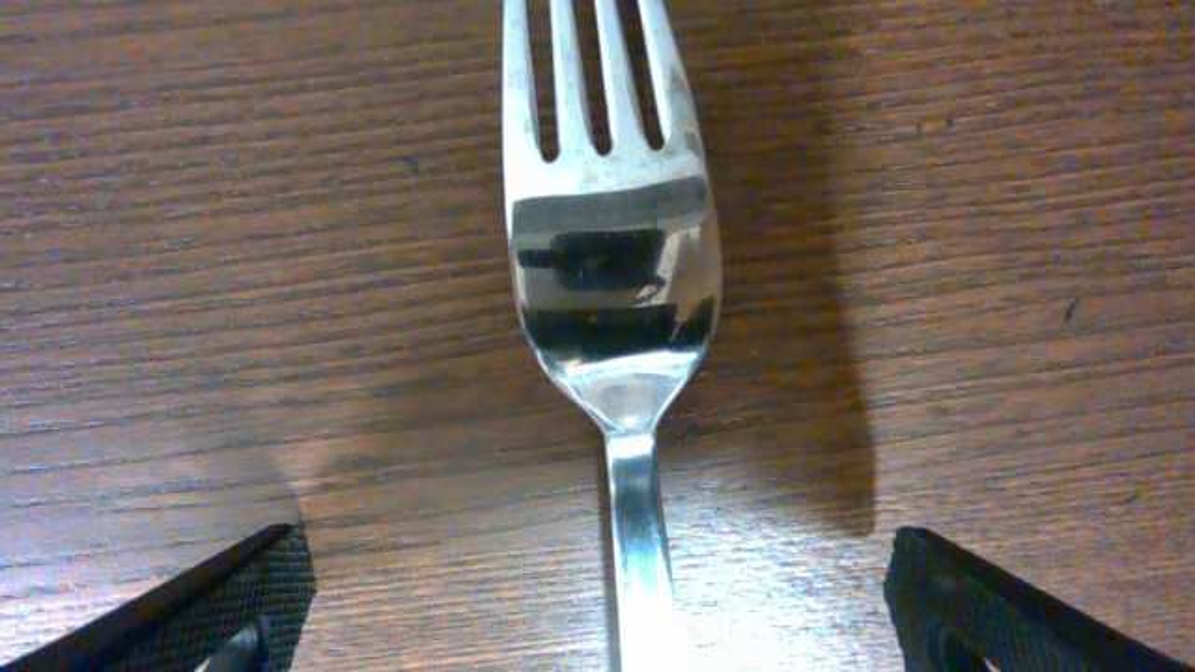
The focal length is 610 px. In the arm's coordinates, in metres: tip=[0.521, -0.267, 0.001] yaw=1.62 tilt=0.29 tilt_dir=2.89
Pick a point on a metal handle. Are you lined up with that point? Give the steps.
Metal handle: at (648, 643)
Going straight down, the gripper lands at: (588, 538)
Offset right in the image ≈ 0.010 m
Offset up in the image ≈ -0.018 m
Image right, in the arm's axes = (cos(yaw), sin(yaw)) = (cos(1.62), sin(1.62)) = (-0.049, 0.999)
Image up, in the arm's axes = (-sin(yaw), cos(yaw)) = (-0.999, -0.049)
Move = offset right × image right + offset up × image up = 0.010 × (-0.049, 0.999) + (-0.018) × (-0.999, -0.049) = (0.017, 0.011) m
Goal = tip + move = (0.521, -0.267) + (0.017, 0.011) = (0.538, -0.256) m
Distance to move = √(0.017² + 0.011²) = 0.02025 m
Lined up (within 0.02 m)? 0.02025 ≥ 0.02, so no
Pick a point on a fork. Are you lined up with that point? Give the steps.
Fork: at (611, 221)
Going straight down, the gripper lands at: (588, 538)
Offset right in the image ≈ 0.002 m
Offset up in the image ≈ 0.051 m
Image right, in the arm's axes = (cos(yaw), sin(yaw)) = (cos(1.62), sin(1.62)) = (-0.049, 0.999)
Image up, in the arm's axes = (-sin(yaw), cos(yaw)) = (-0.999, -0.049)
Move = offset right × image right + offset up × image up = 0.002 × (-0.049, 0.999) + 0.051 × (-0.999, -0.049) = (-0.051, -0.001) m
Goal = tip + move = (0.521, -0.267) + (-0.051, -0.001) = (0.470, -0.268) m
Distance to move = √((-0.051)² + (-0.001)²) = 0.051 m
Lined up (within 0.02 m)? 0.051 ≥ 0.02, so no
